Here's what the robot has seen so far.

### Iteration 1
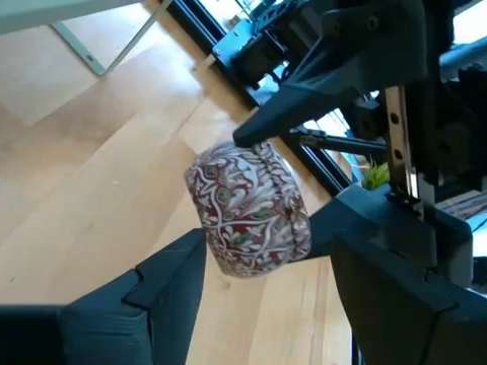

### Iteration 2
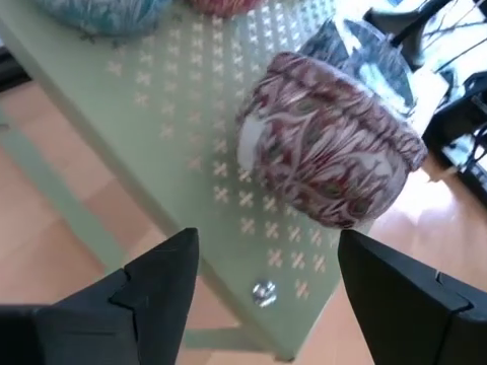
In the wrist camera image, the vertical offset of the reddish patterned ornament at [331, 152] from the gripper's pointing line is 3.0 cm up.
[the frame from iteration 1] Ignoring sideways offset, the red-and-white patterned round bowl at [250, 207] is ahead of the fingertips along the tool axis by 1.9 cm.
